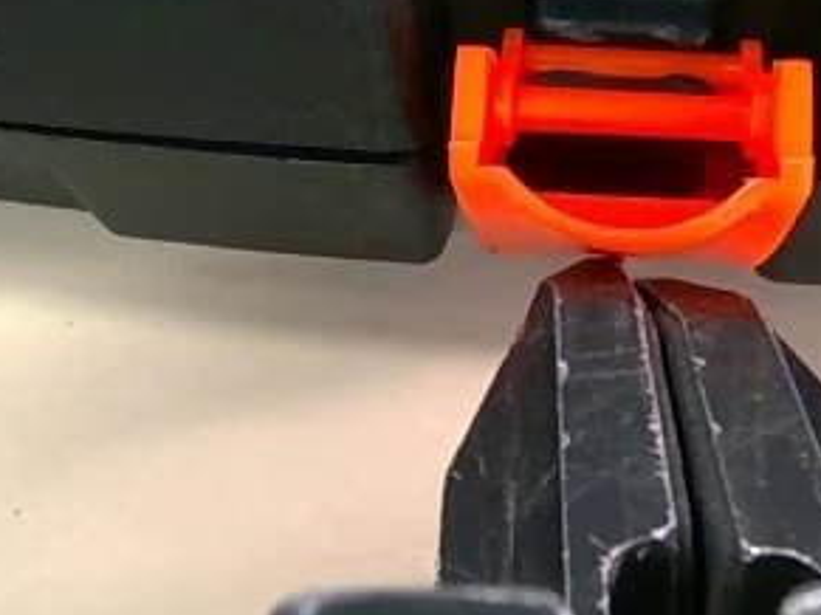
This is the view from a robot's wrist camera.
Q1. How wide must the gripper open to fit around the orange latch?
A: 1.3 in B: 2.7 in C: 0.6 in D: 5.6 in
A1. C

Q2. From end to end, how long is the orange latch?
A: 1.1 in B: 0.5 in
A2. A

